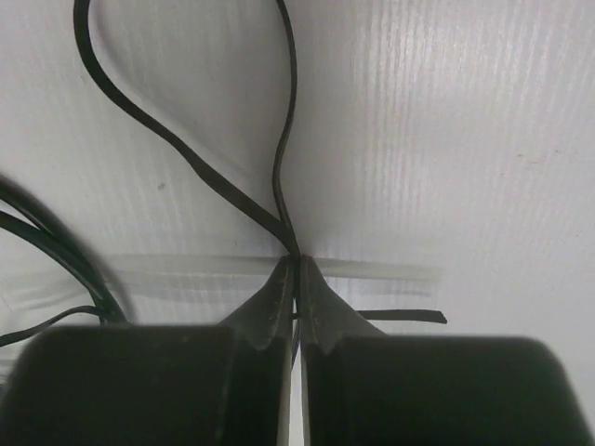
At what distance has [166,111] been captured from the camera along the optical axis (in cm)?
13.0

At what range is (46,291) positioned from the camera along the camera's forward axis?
169 millimetres

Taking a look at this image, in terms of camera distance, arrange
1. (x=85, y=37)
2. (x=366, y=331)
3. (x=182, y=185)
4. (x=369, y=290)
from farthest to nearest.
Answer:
(x=369, y=290), (x=182, y=185), (x=85, y=37), (x=366, y=331)

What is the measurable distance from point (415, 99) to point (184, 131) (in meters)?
0.084

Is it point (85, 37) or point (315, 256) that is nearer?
point (85, 37)

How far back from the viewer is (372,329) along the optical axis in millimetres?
78

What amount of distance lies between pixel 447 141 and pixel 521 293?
8.4 cm

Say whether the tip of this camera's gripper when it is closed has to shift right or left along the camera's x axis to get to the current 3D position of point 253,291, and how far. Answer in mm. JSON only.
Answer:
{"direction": "left", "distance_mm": 21}

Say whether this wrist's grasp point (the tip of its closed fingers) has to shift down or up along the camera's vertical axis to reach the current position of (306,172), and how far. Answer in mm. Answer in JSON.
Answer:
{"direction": "up", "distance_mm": 36}

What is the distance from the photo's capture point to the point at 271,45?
0.394ft

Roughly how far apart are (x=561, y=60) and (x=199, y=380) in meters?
0.148

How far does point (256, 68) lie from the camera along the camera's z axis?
0.123m

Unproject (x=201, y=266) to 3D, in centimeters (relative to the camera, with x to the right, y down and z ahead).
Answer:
(-4.5, 2.0, 16.1)

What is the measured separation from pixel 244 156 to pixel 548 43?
0.110 metres

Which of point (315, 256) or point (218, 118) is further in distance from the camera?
point (315, 256)

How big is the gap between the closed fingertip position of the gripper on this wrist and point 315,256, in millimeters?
11

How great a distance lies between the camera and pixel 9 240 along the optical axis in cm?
15.5

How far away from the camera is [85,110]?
129 millimetres

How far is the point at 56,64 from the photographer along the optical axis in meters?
0.122

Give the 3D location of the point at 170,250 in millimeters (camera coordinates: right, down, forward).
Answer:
(-58, 13, 157)

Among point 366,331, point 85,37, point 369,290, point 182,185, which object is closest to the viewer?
point 366,331

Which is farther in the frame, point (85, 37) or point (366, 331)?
point (85, 37)

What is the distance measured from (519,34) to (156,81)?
122 millimetres

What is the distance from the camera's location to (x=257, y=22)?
0.117 m

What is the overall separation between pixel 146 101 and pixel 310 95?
0.193 ft

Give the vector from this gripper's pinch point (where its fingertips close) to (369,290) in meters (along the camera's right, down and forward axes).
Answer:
(0.032, 0.014, 0.016)

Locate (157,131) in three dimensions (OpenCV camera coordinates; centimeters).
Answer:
(-5.2, -3.2, 12.8)
